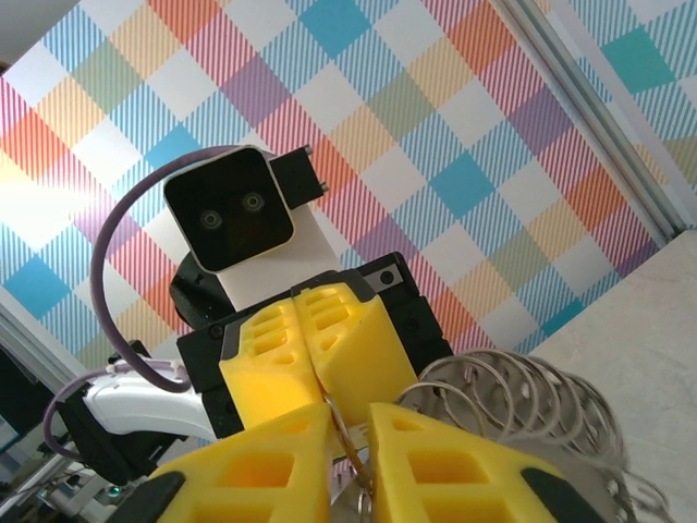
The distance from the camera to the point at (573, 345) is 68.0 cm.
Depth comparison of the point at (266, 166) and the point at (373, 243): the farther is the point at (373, 243).
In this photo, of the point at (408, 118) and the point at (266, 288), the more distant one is the point at (408, 118).
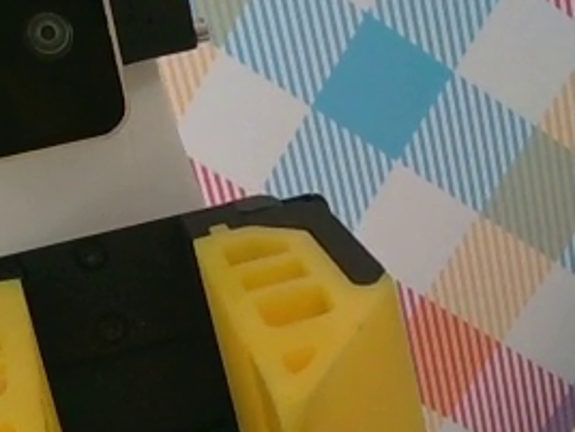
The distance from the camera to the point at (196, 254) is 15.3 cm.
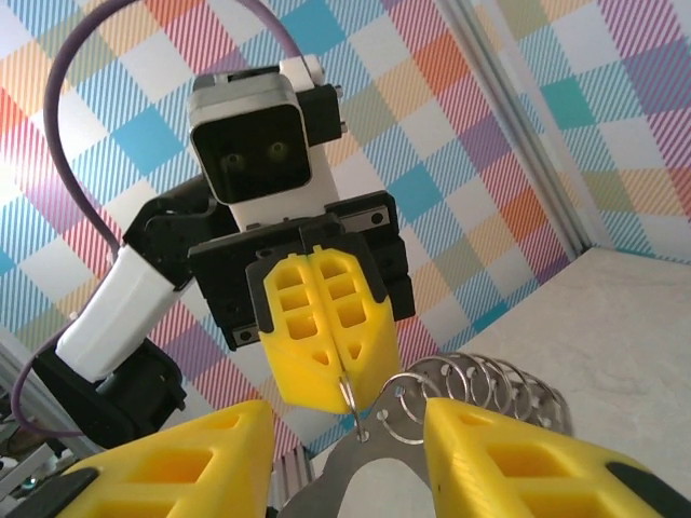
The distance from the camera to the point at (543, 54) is 68.8 cm.
